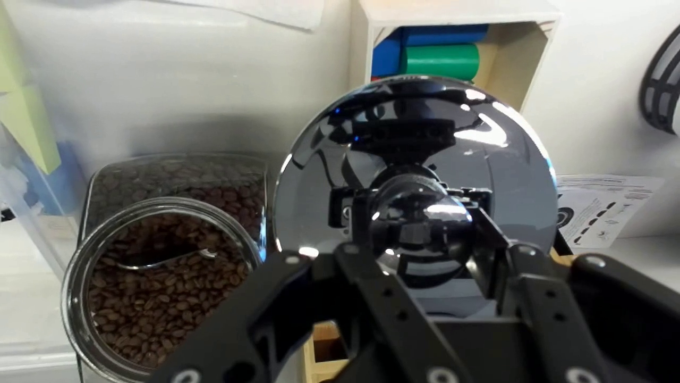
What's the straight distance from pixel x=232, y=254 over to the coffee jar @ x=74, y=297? 0.103 m
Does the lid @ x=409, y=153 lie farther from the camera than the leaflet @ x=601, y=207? no
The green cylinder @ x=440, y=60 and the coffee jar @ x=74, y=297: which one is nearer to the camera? the coffee jar
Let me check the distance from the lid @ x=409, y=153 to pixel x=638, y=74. 0.330 m
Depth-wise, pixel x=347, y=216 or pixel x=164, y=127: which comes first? pixel x=347, y=216
